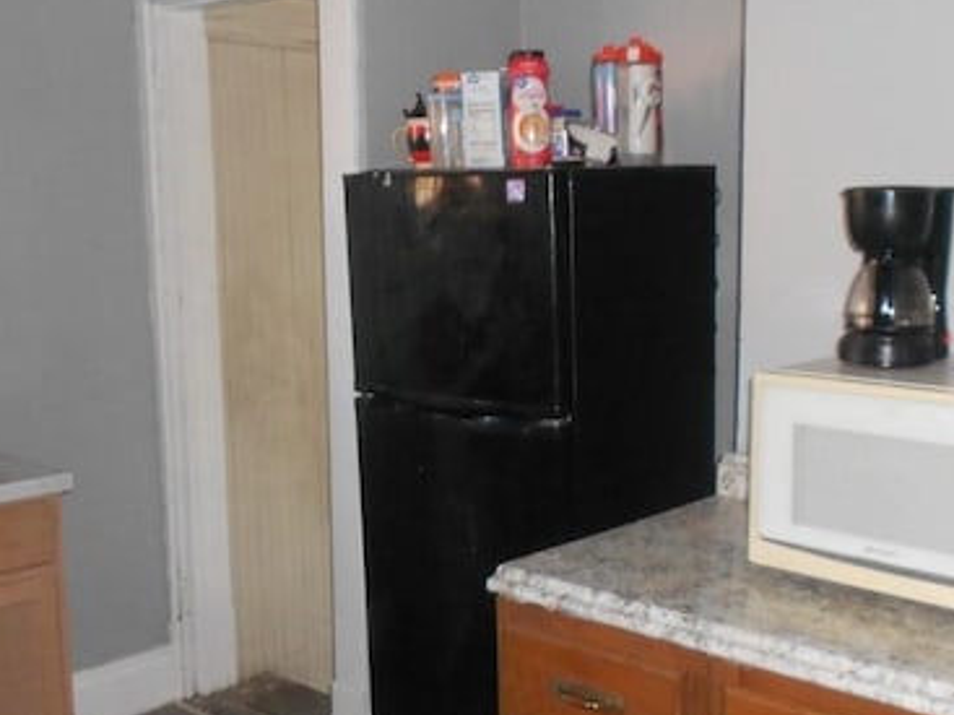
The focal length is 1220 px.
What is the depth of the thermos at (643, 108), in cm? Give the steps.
Edges: (641, 37), (640, 164)
Physical size across the line of sight ≈ 26.5 cm
Apparent size = sqrt((641 - 640)^2 + (164 - 37)^2) = 127 px
Depth = focal length * physical size / apparent size = 1220 * 26.5 / 127 = 254.6 cm
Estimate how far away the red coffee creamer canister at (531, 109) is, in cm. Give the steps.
Edges: (527, 50), (530, 169)
Physical size across the line of sight ≈ 24.0 cm
Apparent size = sqrt((530 - 527)^2 + (169 - 50)^2) = 119 px
Depth = focal length * physical size / apparent size = 1220 * 24.0 / 119 = 246.1 cm
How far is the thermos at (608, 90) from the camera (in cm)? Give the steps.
Edges: (609, 43), (604, 133)
Physical size across the line of sight ≈ 19.1 cm
Apparent size = sqrt((609 - 604)^2 + (133 - 43)^2) = 90 px
Depth = focal length * physical size / apparent size = 1220 * 19.1 / 90 = 258.9 cm
